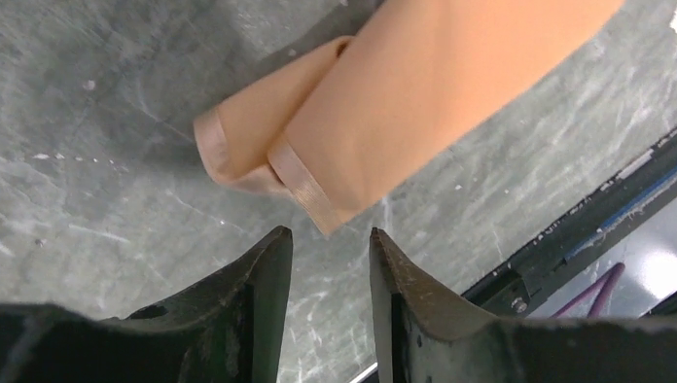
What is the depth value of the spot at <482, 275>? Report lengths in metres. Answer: The camera is 0.31 metres from the spot at <482, 275>.
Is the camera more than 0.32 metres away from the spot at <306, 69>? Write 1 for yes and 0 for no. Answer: 0
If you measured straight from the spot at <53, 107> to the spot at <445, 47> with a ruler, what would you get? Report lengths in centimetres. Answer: Around 12 centimetres.
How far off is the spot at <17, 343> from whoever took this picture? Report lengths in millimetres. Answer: 33 millimetres from the camera.
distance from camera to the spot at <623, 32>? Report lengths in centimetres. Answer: 21 centimetres from the camera.
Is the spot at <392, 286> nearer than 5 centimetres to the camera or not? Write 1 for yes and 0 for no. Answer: 0
